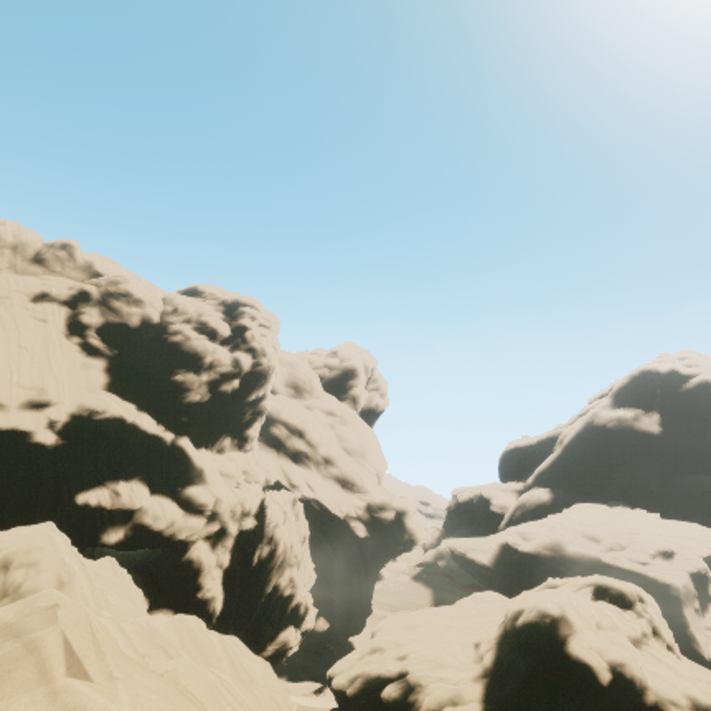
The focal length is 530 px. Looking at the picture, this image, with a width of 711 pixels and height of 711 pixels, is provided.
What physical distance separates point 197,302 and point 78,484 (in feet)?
75.4

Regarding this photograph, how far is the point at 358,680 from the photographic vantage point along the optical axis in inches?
1484

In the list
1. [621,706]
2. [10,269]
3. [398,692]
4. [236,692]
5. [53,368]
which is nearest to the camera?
[236,692]

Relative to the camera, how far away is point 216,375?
4890 centimetres

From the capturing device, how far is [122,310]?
49.7m

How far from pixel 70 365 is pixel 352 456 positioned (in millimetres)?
41769

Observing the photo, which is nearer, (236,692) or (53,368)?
(236,692)

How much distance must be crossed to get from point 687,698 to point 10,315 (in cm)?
5338

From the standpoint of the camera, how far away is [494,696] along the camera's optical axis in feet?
99.8

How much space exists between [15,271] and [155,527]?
2725 centimetres

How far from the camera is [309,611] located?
5026 centimetres

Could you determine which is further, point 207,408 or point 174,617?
point 207,408

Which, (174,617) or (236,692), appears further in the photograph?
(174,617)

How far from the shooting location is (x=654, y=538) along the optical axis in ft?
222

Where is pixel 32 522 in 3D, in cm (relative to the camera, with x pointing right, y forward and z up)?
(-2256, 3649, -1174)

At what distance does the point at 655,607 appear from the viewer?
36.9 metres

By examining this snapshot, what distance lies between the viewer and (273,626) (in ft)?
152

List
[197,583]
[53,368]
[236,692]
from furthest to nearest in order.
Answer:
[53,368], [197,583], [236,692]

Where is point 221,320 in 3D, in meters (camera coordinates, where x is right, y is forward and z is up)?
(-13.58, 53.94, 3.32)

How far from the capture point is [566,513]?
253 feet

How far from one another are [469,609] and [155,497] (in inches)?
1114

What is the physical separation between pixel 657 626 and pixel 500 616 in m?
11.4

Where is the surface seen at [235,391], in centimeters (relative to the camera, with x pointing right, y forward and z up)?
(-1140, 4991, -361)
